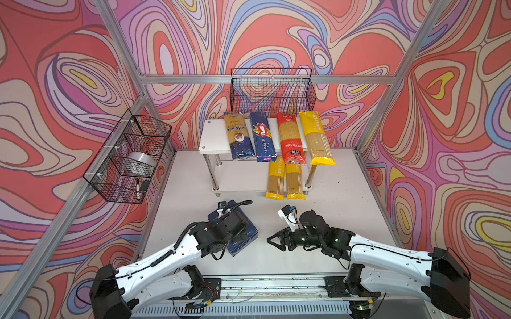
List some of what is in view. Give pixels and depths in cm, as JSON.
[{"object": "blue Barilla spaghetti box", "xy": [265, 149], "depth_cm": 69.7}, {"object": "red spaghetti bag", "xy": [291, 137], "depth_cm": 75.6}, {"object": "blue Ankara spaghetti bag", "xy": [241, 146], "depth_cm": 72.7}, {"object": "silver tape roll", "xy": [138, 159], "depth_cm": 74.6}]
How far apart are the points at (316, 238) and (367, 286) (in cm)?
23.0
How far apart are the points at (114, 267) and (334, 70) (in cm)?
125.7
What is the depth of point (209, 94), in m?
1.000
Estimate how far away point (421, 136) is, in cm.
79.9
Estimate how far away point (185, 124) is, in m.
1.127
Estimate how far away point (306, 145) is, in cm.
75.9
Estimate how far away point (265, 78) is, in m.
0.899
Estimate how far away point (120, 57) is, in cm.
80.8
